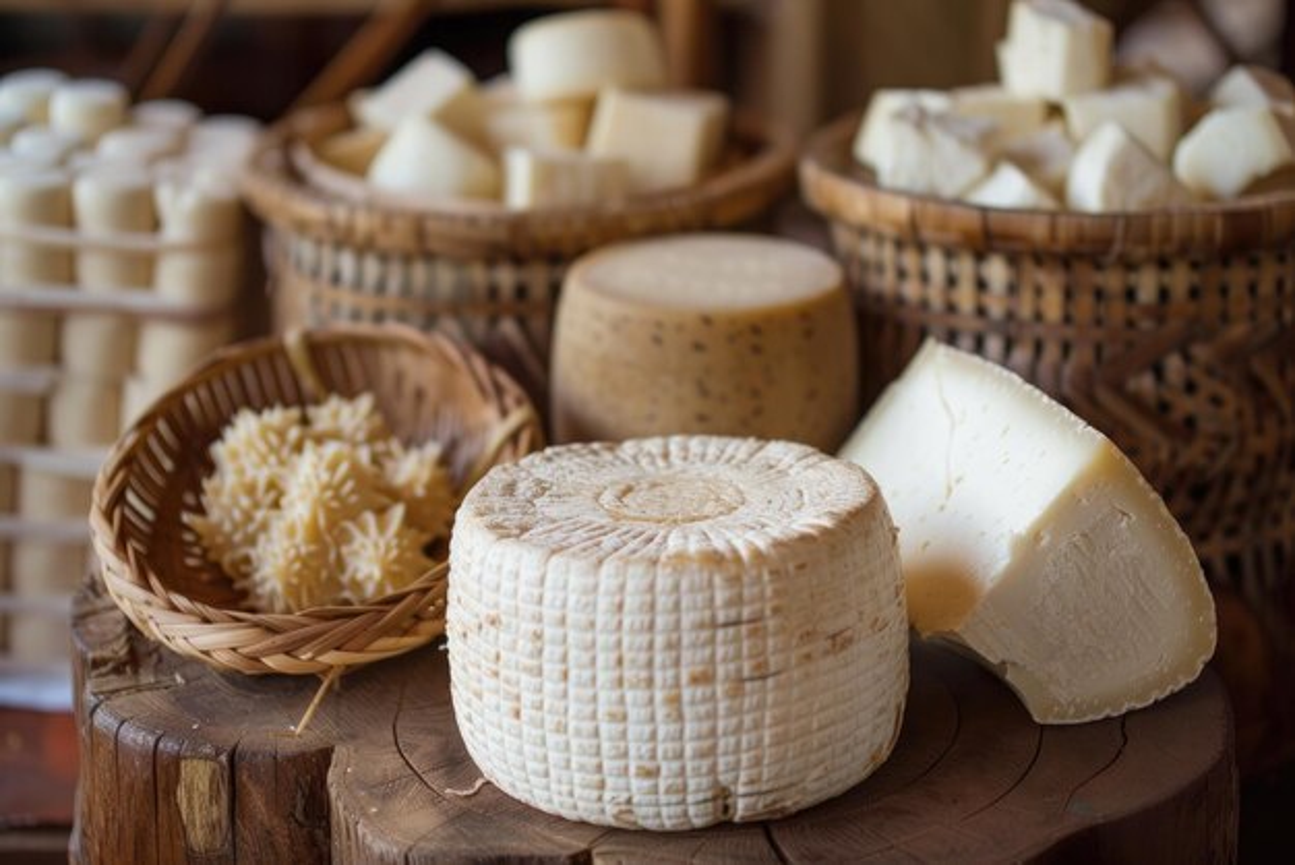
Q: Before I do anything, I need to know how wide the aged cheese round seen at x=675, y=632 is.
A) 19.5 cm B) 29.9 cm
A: A)
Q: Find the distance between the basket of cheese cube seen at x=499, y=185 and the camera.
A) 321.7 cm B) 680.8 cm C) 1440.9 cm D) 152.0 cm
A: D)
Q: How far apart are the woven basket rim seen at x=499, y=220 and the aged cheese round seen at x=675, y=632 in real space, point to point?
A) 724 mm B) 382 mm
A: B)
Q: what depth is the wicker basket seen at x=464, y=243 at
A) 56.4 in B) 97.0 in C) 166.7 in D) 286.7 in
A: A)
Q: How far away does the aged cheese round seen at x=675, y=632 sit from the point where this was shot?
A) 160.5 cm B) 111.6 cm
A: B)
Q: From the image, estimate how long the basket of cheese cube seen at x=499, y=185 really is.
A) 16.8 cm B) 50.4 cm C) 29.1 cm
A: C)
